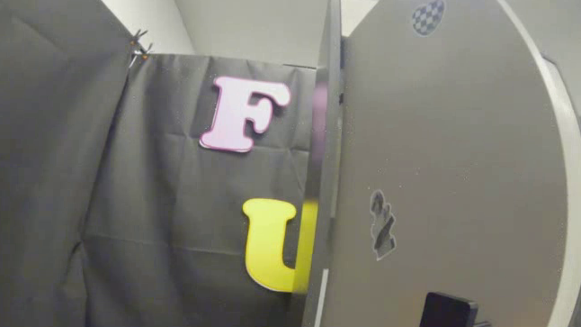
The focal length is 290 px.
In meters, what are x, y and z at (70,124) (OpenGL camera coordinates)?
(-0.636, 0.161, -0.661)

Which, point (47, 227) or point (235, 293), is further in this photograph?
point (235, 293)

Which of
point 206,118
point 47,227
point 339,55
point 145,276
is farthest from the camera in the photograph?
point 206,118

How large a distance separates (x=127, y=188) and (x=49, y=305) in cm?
47.1

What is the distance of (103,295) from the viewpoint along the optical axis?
631 millimetres

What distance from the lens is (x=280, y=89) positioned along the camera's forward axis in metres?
1.066

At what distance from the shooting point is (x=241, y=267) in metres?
0.768

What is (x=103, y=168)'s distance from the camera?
787mm

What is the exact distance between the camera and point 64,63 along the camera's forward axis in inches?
23.32

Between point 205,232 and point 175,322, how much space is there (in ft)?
1.054

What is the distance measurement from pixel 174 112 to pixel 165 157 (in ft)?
0.647

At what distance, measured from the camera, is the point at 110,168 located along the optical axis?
2.600ft

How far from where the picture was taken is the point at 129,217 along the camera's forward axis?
749 mm

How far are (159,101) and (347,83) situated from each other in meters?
0.775

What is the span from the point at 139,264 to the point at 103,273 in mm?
127

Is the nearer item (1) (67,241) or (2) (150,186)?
(1) (67,241)

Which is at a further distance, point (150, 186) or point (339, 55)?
point (150, 186)

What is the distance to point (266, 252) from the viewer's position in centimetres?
80.0

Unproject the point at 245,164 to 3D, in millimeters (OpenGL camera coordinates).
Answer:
(-142, -2, -913)

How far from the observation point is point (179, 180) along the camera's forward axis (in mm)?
836

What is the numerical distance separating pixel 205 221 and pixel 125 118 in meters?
0.504

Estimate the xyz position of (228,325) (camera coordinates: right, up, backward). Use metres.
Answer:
(-0.172, -0.520, -0.685)

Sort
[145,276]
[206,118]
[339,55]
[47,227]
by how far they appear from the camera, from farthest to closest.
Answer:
[206,118]
[145,276]
[47,227]
[339,55]
